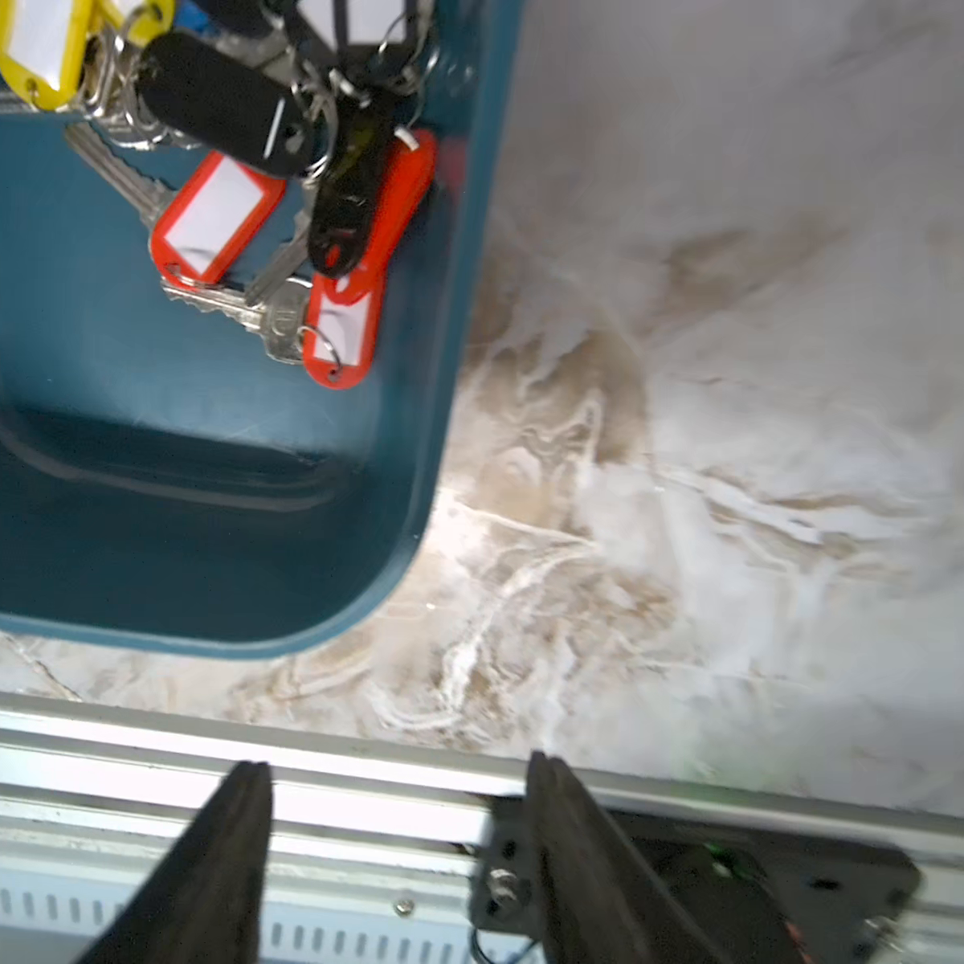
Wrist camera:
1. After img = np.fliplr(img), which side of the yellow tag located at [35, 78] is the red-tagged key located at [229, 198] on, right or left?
Left
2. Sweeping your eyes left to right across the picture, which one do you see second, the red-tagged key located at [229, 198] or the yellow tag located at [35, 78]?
The red-tagged key
